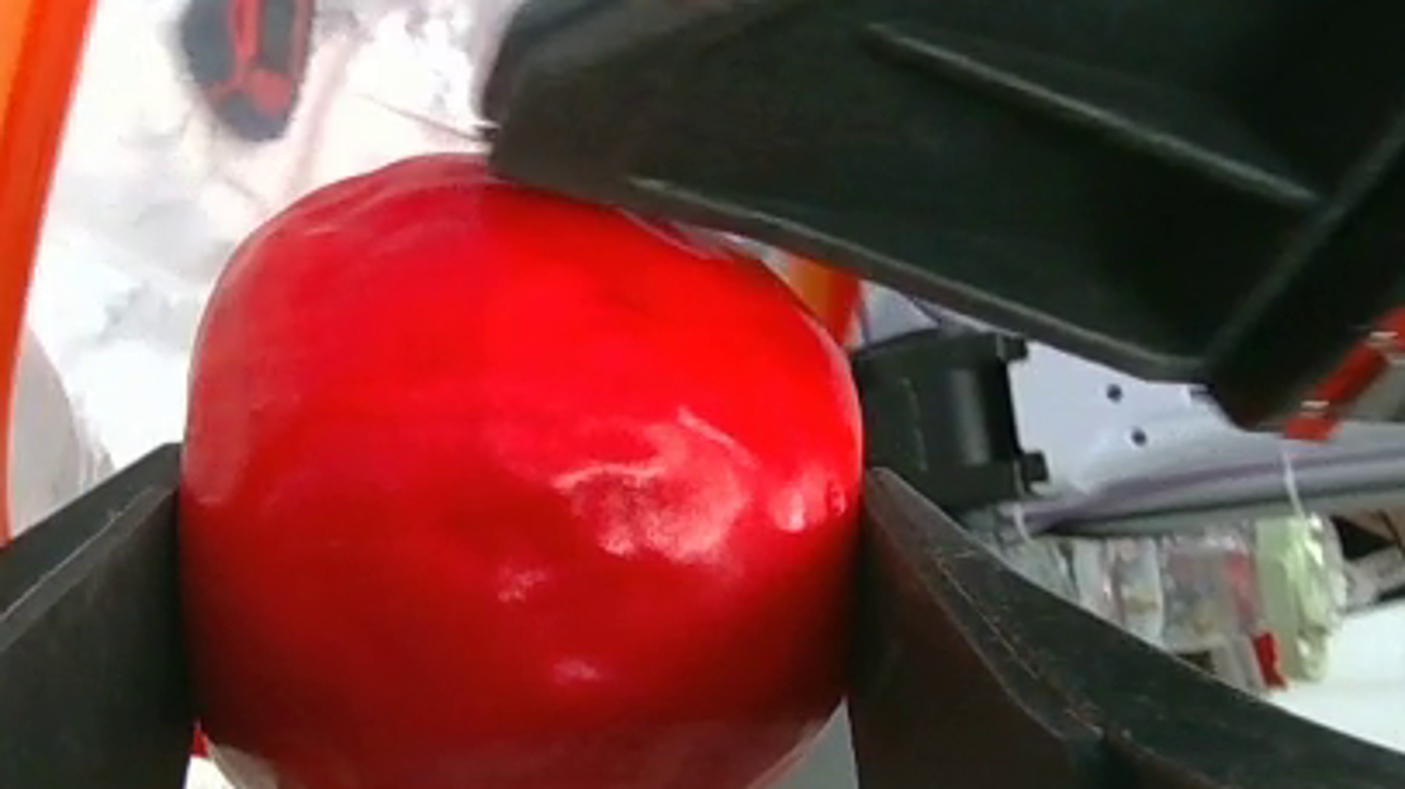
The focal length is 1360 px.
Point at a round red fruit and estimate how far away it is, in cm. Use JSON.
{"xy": [517, 517], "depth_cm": 11.3}
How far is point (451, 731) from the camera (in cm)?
11.5
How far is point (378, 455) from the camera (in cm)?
11.4
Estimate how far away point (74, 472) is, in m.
0.348
